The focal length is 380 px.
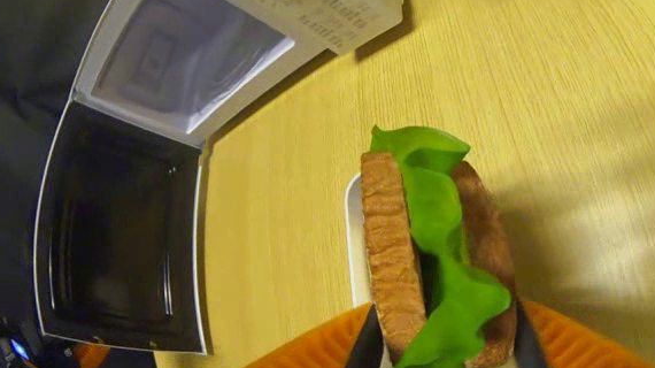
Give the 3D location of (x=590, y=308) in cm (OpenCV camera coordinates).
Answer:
(13.0, 8.1, 14.7)

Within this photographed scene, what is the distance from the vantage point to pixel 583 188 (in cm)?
16.6

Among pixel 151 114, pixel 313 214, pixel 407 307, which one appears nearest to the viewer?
pixel 407 307

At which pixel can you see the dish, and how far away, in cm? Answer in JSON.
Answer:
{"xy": [354, 237], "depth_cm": 23.2}

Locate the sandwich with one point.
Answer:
[441, 260]

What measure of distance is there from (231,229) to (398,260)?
0.355 meters

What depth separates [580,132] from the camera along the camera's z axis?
0.172 meters

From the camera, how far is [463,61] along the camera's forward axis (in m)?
0.247

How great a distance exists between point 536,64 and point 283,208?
27.0 cm

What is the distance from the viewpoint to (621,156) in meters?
0.152

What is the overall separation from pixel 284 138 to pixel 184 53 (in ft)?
0.543

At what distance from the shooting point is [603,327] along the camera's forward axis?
0.455 ft

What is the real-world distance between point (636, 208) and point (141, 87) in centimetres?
51.5

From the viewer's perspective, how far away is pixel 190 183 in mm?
531

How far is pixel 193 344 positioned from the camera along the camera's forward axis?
0.455m

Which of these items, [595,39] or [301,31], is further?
[301,31]

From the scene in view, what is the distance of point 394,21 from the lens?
0.283 m

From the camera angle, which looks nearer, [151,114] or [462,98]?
[462,98]

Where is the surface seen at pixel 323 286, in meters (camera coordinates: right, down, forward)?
(-0.007, 0.097, 0.300)
